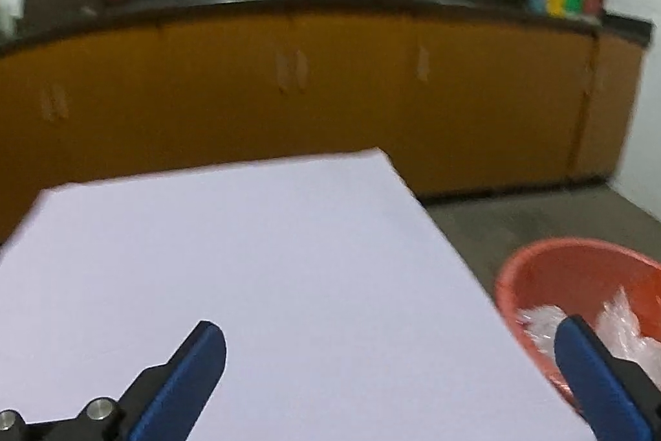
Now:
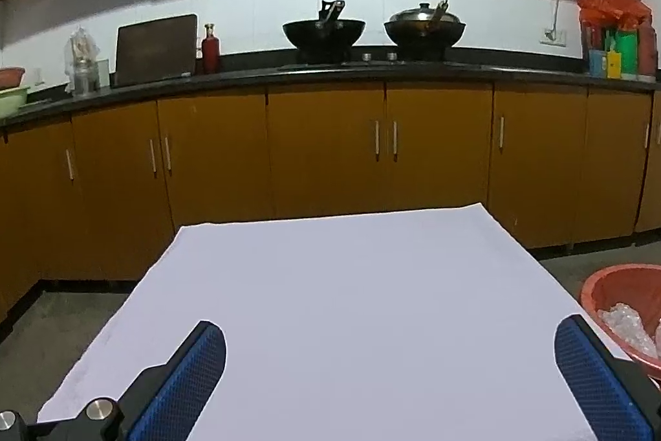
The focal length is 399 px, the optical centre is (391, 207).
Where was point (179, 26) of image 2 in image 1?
out of view
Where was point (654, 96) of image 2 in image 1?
[598, 39]
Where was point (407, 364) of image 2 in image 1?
[253, 395]
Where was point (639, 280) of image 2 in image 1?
[577, 260]
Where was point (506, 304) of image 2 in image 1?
[396, 299]
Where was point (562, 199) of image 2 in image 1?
[490, 141]
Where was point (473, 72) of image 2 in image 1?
[396, 0]
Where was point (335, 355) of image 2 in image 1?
hidden
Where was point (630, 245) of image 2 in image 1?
[563, 192]
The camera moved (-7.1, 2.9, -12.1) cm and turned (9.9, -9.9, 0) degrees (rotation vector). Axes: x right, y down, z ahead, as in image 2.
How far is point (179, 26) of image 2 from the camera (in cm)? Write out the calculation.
Match in image 1: out of view, so can't triangulate
Estimated depth: about 148.5 cm
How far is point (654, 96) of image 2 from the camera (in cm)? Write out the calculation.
Match in image 1: (598, 39)
Lens distortion: too large to triangulate
Estimated depth: about 141.0 cm
